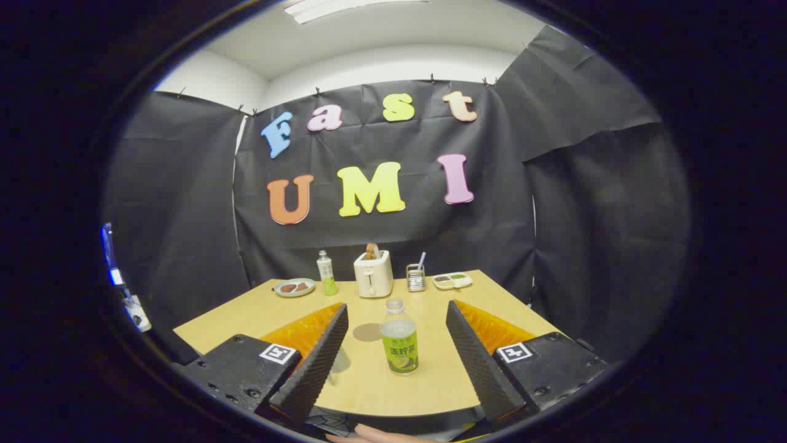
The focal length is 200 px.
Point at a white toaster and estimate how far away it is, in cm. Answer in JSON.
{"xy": [373, 275], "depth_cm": 68.1}
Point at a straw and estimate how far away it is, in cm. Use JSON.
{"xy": [422, 260], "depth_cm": 82.8}
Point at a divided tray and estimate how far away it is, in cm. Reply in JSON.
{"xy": [452, 281], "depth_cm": 75.6}
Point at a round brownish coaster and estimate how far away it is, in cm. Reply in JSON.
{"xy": [367, 332], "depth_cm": 45.1}
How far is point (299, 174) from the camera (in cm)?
99.4
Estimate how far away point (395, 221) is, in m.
0.98
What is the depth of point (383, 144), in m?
0.99
